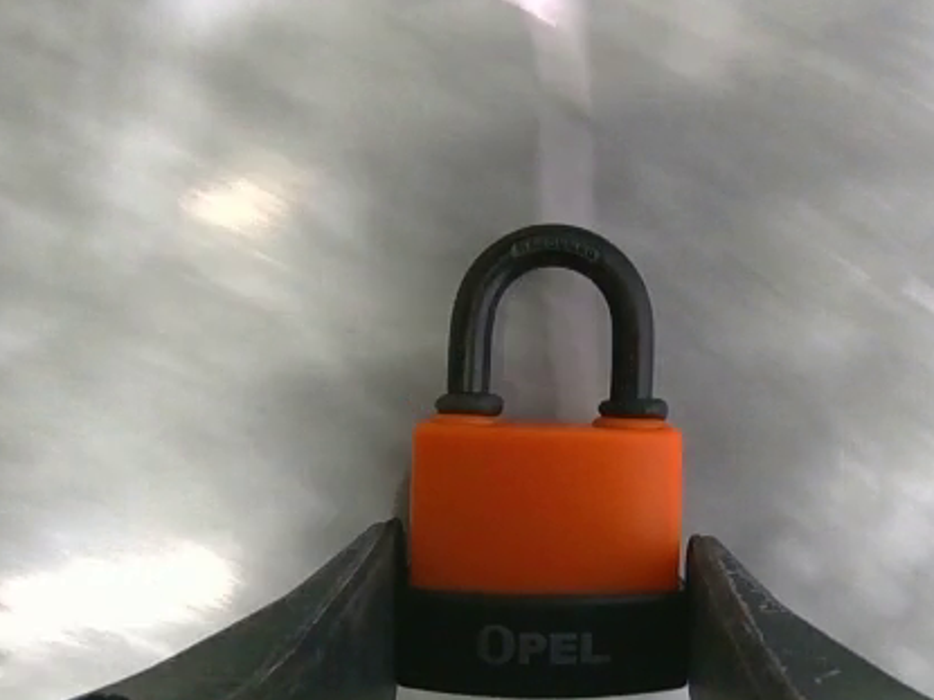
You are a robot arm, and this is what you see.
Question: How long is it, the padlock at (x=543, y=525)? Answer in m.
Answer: ~0.070 m

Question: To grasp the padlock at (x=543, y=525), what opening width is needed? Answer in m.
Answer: ~0.040 m

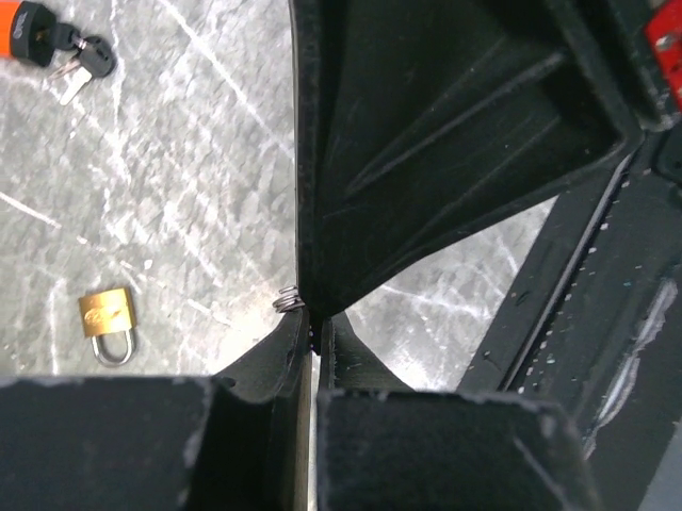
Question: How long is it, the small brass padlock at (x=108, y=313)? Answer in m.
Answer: ~0.059 m

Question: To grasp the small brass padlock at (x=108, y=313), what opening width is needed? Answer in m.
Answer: ~0.038 m

